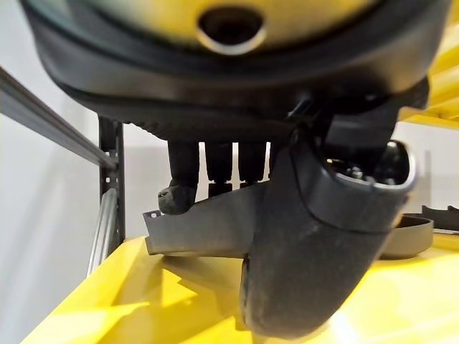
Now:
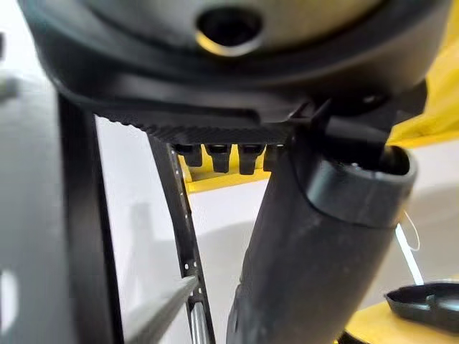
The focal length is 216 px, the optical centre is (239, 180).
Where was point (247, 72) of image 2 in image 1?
on the gripper
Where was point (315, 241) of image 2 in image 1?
on the gripper
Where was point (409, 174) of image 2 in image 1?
on the gripper
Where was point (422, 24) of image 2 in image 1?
on the gripper
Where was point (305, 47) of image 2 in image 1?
on the gripper
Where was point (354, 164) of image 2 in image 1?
on the gripper
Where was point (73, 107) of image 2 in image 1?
moved
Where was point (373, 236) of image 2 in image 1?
on the gripper
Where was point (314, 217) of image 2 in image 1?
on the gripper
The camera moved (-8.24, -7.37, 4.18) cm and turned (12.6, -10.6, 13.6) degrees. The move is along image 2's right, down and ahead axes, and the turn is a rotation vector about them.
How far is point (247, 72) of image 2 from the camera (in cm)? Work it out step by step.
Match in image 1: it moves with the camera, so can't triangulate
Depth ≈ 5.3 cm
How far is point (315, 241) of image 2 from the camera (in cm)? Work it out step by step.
Match in image 1: it moves with the camera, so can't triangulate
Depth ≈ 6.9 cm
